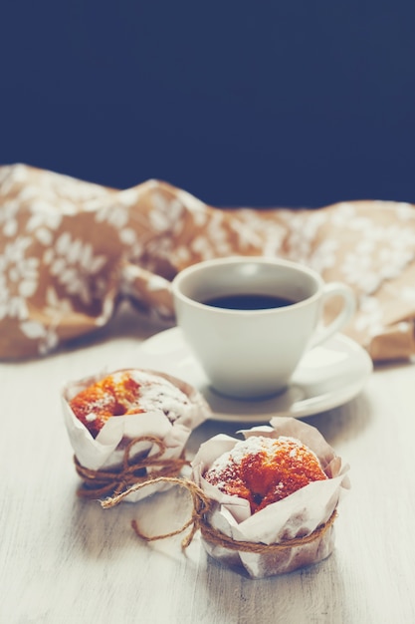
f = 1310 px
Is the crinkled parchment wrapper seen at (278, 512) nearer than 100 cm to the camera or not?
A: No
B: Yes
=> B
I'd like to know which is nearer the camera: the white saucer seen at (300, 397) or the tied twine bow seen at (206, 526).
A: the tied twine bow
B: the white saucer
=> A
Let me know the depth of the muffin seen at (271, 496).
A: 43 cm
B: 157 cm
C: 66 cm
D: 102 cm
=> C
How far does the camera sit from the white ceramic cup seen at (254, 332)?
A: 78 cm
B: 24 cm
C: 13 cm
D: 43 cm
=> A
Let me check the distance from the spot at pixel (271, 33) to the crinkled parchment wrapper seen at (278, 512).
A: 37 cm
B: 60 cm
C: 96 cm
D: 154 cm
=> B
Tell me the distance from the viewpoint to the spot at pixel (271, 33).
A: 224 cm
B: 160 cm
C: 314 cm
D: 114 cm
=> D
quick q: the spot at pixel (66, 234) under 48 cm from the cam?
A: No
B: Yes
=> A
